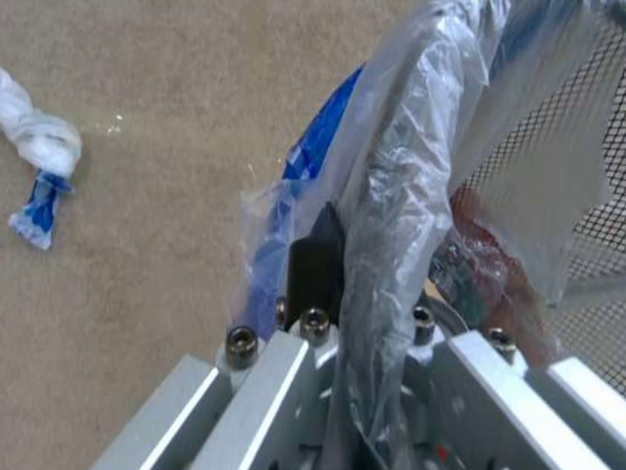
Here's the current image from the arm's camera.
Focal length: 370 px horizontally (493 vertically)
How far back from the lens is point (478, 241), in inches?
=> Close to 8.1 in.
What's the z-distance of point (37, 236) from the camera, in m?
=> Roughly 0.440 m from the viewpoint.
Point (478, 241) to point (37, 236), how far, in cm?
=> Looks like 48.6 cm.
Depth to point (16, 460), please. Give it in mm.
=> Close to 372 mm.
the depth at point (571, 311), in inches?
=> Maybe 7.8 in.
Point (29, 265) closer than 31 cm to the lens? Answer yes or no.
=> No
